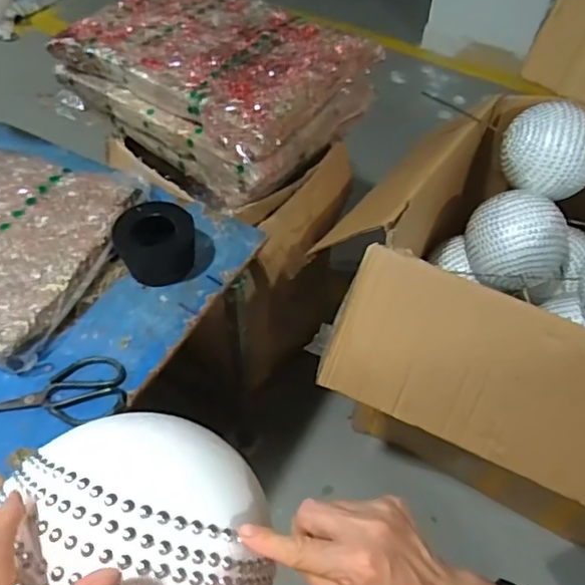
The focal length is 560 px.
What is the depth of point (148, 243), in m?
0.81
